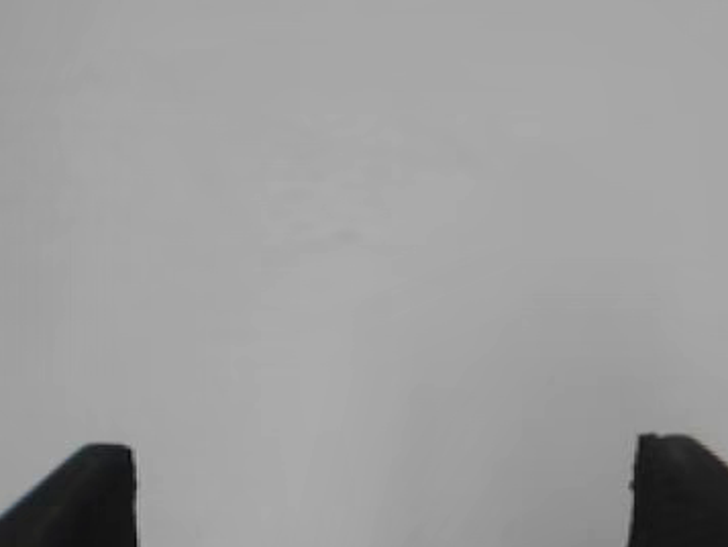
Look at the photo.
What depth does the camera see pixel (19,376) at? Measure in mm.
417 millimetres
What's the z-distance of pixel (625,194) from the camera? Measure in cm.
46.4 centimetres
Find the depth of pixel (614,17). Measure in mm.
538 millimetres
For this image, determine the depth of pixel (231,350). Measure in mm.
420 millimetres
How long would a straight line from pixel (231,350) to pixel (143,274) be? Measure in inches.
2.3 inches
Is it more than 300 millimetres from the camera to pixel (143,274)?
Yes
